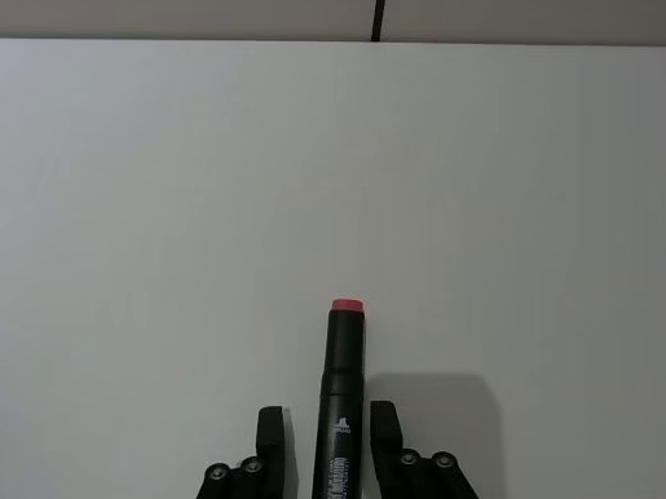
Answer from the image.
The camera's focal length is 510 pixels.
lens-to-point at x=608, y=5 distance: 26 cm
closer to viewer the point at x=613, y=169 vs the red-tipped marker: the red-tipped marker
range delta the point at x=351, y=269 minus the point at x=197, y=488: 4 cm
